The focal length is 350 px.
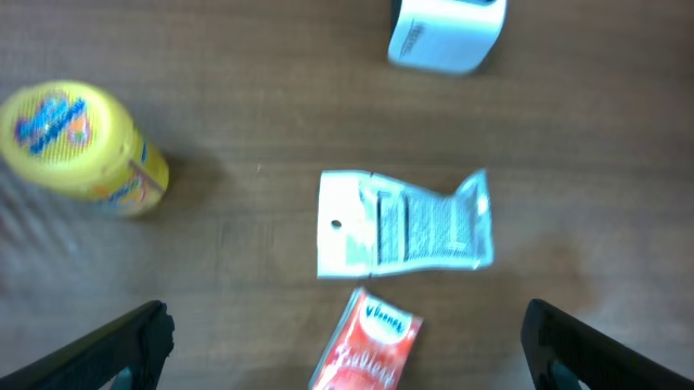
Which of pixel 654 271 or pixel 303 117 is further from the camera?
pixel 654 271

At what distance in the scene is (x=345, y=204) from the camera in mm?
271

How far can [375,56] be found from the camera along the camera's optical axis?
32.7cm

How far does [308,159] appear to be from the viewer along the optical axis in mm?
288

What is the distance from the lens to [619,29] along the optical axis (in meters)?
0.40

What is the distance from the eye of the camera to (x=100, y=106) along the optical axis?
0.18 metres

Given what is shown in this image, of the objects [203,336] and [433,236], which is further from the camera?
[433,236]

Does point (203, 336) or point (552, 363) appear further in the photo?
point (203, 336)

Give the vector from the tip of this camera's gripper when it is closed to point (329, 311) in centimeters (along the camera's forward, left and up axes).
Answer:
(16.4, 1.2, -5.2)

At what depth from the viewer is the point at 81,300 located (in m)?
0.23

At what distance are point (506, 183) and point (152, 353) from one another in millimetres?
304

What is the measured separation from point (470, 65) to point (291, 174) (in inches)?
7.63

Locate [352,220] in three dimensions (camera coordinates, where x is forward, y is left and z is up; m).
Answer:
(0.268, -0.004, -0.019)

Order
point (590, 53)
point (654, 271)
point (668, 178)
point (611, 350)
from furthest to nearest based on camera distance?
point (590, 53), point (668, 178), point (654, 271), point (611, 350)

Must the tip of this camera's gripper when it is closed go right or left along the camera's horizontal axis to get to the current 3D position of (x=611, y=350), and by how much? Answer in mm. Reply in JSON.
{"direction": "right", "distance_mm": 51}

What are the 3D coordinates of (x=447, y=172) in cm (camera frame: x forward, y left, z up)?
(30.8, -8.8, 2.0)

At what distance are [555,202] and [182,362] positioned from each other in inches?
13.06

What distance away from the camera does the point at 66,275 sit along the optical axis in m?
0.23

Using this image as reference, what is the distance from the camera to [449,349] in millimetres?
268

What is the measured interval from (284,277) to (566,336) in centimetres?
20.9

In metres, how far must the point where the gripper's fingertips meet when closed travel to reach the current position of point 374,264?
0.17

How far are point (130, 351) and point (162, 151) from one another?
8.74 inches

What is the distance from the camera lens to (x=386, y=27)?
0.34 meters

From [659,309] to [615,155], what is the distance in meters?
0.15

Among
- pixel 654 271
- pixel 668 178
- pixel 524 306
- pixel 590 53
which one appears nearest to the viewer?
pixel 524 306

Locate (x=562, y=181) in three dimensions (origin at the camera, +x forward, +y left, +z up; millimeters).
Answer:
(328, -202, 14)

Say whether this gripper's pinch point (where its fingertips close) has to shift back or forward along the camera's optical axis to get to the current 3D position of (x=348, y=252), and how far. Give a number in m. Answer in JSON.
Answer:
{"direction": "forward", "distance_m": 0.171}
